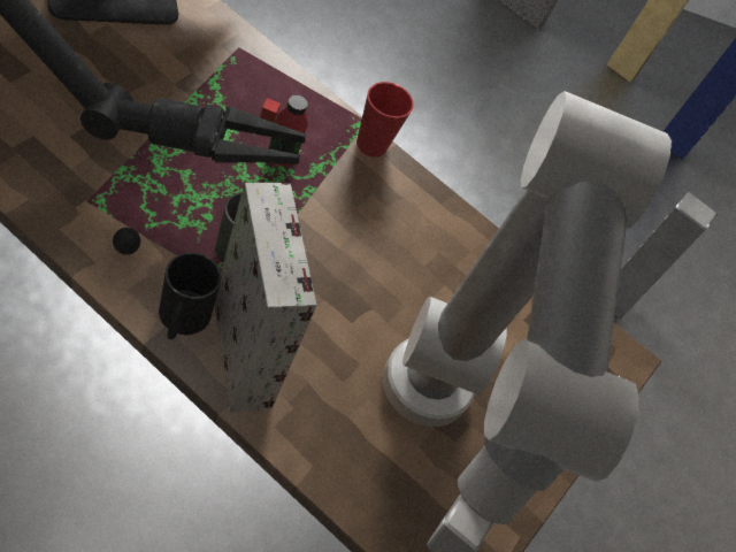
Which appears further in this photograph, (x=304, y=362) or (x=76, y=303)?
(x=76, y=303)

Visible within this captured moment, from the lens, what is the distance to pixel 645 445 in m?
2.562

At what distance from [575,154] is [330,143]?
0.775 metres

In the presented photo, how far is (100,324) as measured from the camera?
2318mm

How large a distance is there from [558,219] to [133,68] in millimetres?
937

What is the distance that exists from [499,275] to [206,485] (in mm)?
1303

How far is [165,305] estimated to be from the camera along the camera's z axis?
129.6 cm

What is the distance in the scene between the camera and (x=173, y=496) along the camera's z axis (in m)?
2.133

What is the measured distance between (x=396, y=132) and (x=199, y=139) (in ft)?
1.211

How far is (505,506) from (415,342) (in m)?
0.378

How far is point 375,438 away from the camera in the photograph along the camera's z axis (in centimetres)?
132.3

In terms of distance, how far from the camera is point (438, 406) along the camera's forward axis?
1.338 metres

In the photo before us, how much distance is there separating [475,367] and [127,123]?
2.003ft

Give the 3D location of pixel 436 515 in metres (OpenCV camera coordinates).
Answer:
(0.093, 0.327, 1.283)

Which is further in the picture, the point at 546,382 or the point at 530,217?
the point at 530,217

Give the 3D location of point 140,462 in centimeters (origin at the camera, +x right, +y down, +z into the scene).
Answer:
(-52.0, 42.8, 215.5)

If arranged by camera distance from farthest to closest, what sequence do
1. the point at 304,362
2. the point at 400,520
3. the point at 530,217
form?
1. the point at 304,362
2. the point at 400,520
3. the point at 530,217

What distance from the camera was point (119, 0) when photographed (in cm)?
164.6

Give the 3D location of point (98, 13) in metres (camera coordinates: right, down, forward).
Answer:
(-0.463, -0.451, 1.615)

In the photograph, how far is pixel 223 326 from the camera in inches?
51.50

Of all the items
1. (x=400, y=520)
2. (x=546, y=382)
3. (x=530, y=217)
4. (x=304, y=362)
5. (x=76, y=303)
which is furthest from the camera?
(x=76, y=303)

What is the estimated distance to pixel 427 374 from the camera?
128.0 centimetres
